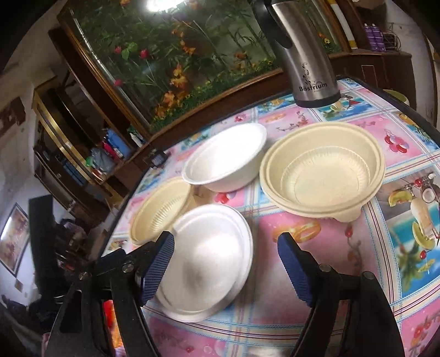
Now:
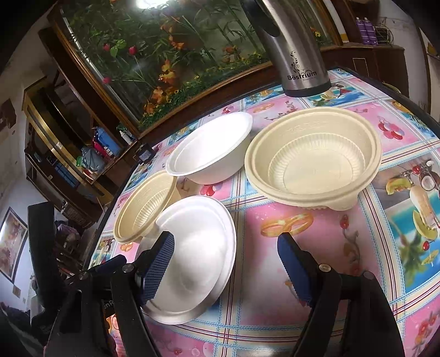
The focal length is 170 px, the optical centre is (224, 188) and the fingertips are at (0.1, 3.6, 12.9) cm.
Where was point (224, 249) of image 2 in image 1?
[240, 254]
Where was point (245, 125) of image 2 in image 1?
[259, 136]
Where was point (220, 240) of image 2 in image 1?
[236, 246]
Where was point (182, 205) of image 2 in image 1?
[199, 212]
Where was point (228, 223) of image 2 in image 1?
[244, 230]
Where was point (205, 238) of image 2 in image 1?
[220, 244]
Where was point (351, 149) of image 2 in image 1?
[358, 163]
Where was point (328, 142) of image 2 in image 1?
[336, 155]
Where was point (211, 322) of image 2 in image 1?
[224, 321]
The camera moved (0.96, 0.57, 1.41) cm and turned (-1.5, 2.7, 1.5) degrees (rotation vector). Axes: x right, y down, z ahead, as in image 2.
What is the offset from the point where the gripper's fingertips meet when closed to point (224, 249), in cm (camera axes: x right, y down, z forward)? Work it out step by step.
Same point in image 1: (240, 254)
Lens distortion: too large to triangulate
Depth by eye: about 12.5 cm
Right of the camera = (x - centre x) * depth / focal length = (224 - 224) * 12.5 / 170 = 0.0 cm
Down from the camera = (y - centre y) * depth / focal length = (249 - 188) * 12.5 / 170 = 4.5 cm
Offset = (right, down, depth) - fingertips = (0.0, 4.5, 12.5) - (0.1, 3.6, 12.9) = (-0.1, 0.9, -0.4) cm
Between the fingers? yes
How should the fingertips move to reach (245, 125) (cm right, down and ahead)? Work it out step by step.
Same point in image 1: (259, 136)
Lens distortion: small
With the camera's turn undone = (259, 136) rotated by (1.5, -2.7, -1.5) degrees = (250, 131)
Parallax in y = 131 - 125 = 6 px, too small to triangulate
Depth by eye: about 23.4 cm
Right of the camera: about 3.0 cm
Down from the camera: about -9.3 cm
Offset = (right, down, depth) - fingertips = (3.0, -9.3, 23.4) - (0.1, 3.6, 12.9) = (2.9, -12.9, 10.5) cm
Between the fingers? no
